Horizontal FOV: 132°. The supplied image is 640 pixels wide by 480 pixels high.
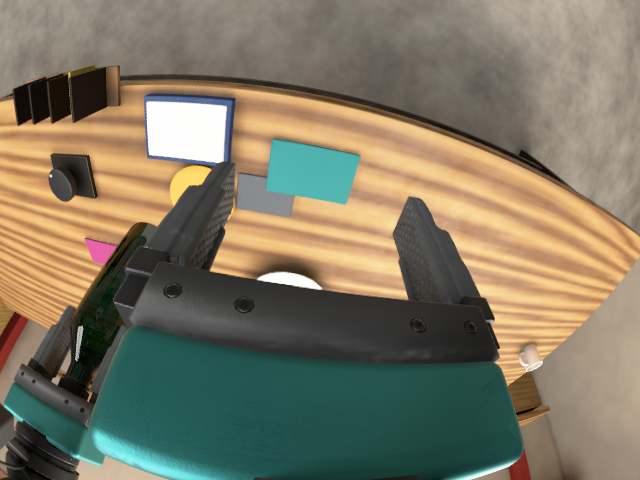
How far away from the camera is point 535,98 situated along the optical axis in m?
0.888

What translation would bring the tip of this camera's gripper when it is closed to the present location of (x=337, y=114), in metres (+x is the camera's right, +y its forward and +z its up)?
(0.022, 0.177, 0.137)

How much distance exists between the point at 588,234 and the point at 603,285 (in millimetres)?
362

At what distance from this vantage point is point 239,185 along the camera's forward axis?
0.388 metres

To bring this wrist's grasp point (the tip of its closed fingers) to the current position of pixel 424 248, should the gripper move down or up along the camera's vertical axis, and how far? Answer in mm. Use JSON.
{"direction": "down", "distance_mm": 26}

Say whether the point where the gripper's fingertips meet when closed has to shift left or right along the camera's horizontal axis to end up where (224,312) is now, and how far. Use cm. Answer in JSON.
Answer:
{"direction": "left", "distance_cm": 2.1}

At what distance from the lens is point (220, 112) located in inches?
12.01

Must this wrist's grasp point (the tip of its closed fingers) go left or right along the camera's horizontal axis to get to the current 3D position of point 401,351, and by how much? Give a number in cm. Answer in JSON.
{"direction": "right", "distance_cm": 1.9}

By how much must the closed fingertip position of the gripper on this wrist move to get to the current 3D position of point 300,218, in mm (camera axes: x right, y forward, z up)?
(-30, 278, 11)

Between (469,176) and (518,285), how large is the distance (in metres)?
0.355

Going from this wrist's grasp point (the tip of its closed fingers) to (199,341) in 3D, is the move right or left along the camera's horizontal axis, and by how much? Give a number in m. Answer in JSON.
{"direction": "left", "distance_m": 0.025}

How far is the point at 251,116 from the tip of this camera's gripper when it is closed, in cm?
24.2

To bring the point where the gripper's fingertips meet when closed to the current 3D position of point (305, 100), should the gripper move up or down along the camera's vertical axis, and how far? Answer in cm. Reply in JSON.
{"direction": "up", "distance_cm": 15.2}

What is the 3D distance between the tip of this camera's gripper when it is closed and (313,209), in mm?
269

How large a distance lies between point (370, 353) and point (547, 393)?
3902 millimetres

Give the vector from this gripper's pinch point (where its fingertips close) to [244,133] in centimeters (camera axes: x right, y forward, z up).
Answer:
(-10.1, 19.2, 12.0)

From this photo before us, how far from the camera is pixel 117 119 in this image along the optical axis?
0.315 m

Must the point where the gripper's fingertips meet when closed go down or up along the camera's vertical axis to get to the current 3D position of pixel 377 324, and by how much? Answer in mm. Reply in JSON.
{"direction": "down", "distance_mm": 42}

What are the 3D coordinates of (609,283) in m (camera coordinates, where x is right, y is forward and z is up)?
(0.971, 0.562, -0.146)

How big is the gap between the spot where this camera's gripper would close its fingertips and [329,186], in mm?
242
